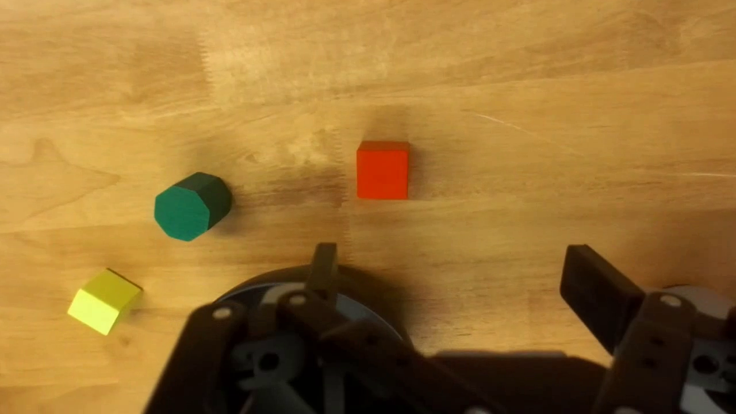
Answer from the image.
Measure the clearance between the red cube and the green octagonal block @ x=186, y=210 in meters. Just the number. 0.095
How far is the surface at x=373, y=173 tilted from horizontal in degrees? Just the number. 2
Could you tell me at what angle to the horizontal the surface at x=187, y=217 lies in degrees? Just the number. 2
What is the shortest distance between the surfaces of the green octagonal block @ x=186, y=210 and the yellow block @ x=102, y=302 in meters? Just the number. 0.088
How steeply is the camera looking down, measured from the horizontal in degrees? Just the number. 70
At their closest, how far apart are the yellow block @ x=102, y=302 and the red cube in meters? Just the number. 0.203
